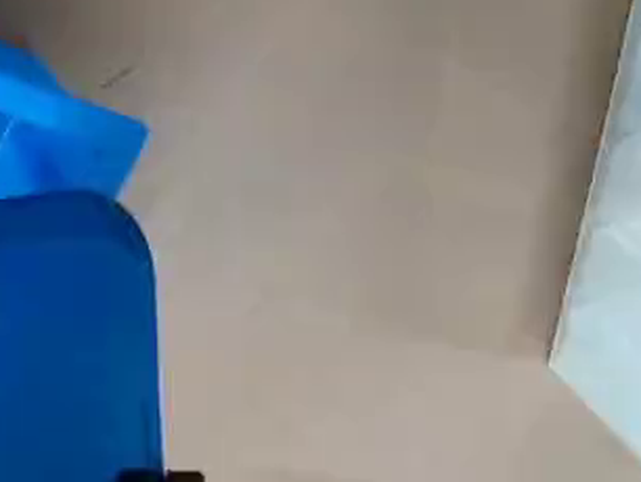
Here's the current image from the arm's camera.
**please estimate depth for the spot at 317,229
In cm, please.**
38.3 centimetres.

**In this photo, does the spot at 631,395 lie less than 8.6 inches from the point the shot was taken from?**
No.

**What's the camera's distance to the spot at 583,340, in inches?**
19.8 inches.

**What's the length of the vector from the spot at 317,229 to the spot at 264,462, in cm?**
14.9 centimetres.

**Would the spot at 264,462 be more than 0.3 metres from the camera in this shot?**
Yes.

